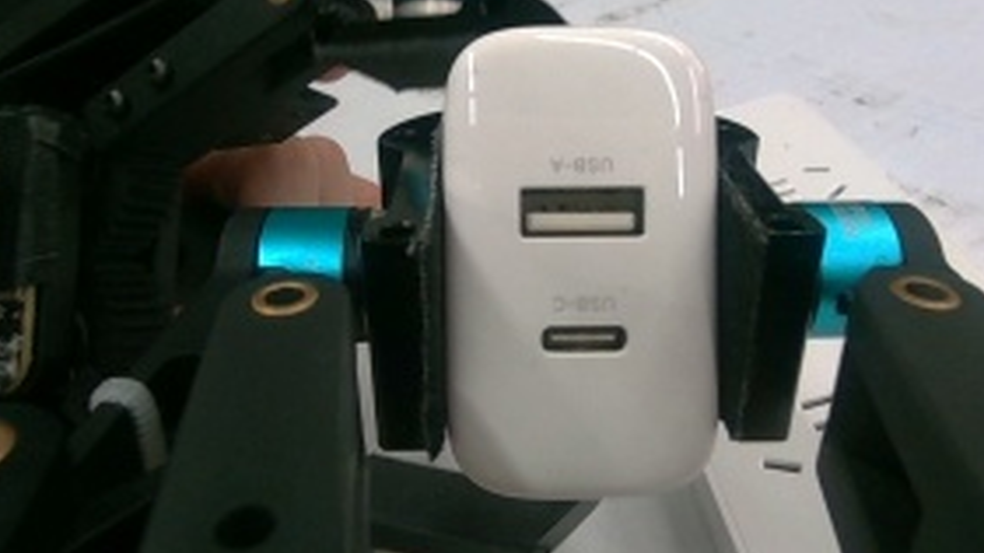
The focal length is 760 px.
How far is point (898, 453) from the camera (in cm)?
6.5
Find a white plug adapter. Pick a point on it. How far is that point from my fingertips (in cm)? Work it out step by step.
Where the fingertips would meet: at (560, 260), depth ≈ 11.2 cm
White plug adapter: at (579, 120), depth ≈ 9.4 cm
Forward = object depth − fingertip depth = 9.4 − 11.2 = -1.8 cm
Right of the fingertips ≈ 0.1 cm
Down from the fingertips ≈ -1.8 cm
Straight-line distance = √(forward² + right² + down²) = √((-1.8)² + 0.1² + (-1.8)²) = 2.5 cm
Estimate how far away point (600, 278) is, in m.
0.095
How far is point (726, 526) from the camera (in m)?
0.154
